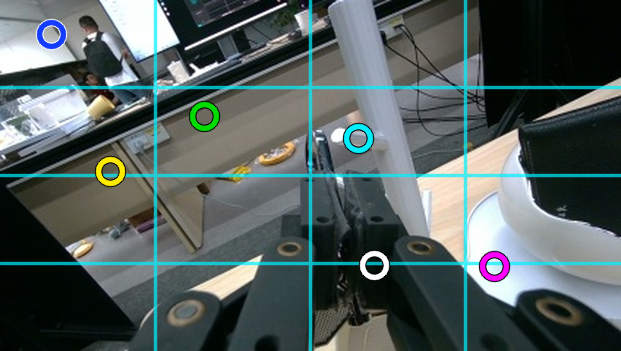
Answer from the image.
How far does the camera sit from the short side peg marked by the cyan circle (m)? 0.13 meters
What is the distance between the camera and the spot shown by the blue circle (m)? 3.81 meters
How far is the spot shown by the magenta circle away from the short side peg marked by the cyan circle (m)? 0.23 meters
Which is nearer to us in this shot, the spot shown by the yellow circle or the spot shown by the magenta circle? the spot shown by the magenta circle
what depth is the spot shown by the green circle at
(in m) 1.45 meters
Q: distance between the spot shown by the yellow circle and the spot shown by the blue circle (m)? 3.67 meters
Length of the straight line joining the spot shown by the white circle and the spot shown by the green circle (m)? 1.48 meters
